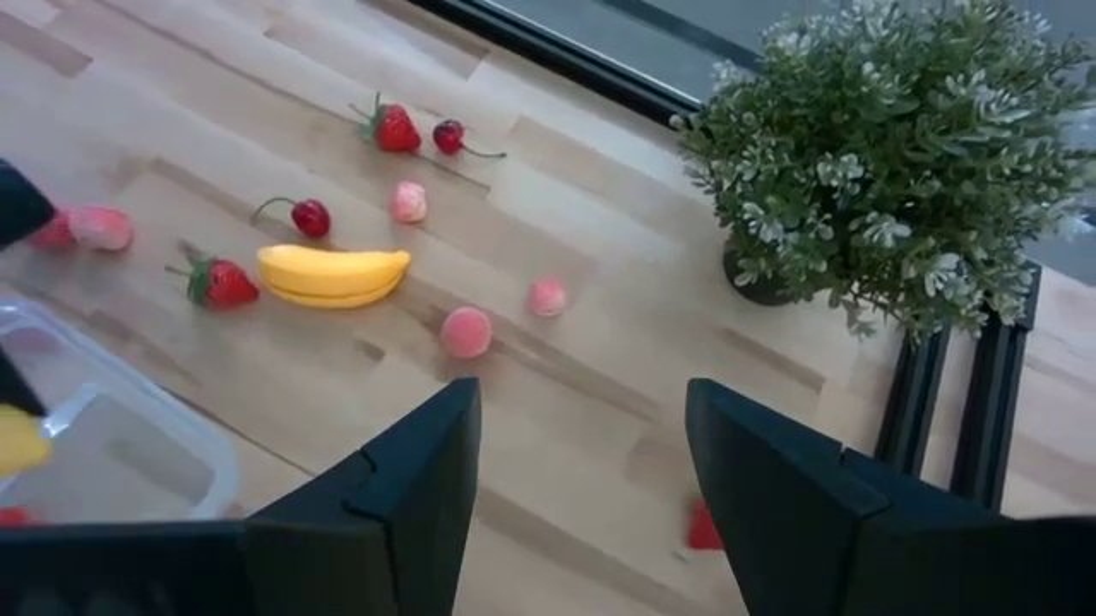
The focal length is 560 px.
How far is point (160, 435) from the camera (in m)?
0.33
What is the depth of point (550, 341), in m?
0.38
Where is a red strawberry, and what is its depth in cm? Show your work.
Location: (223, 290)
Edges: (202, 307), (221, 259)
Span in the image = √((221 − 202)² + (307 − 259)²) = 52 px
Actual span ≈ 3.2 cm
Distance from the camera = focal length × actual span / span in the image = 560 × 3.2 / 52 = 34.5 cm
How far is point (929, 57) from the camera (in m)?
0.23
